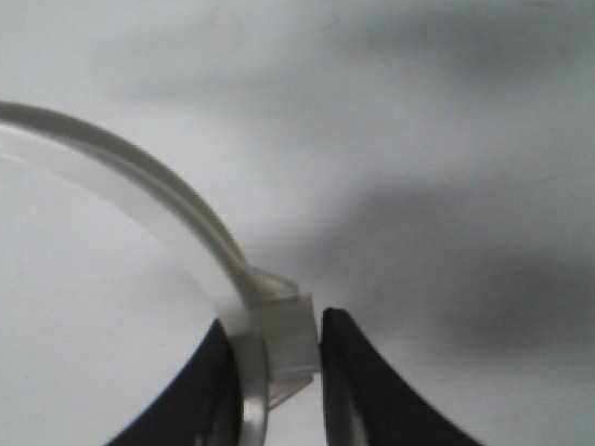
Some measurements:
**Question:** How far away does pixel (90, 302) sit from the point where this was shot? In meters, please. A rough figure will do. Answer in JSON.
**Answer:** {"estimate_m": 0.20}

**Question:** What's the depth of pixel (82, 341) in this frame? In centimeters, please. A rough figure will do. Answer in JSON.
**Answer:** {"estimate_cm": 21}

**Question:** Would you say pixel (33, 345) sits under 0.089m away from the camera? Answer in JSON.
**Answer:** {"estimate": false}

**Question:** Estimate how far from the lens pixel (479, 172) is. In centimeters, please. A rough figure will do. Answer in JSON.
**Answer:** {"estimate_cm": 18}

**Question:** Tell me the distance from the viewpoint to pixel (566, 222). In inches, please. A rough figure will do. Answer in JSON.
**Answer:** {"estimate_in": 7}

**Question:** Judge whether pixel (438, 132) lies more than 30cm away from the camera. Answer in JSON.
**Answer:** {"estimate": false}

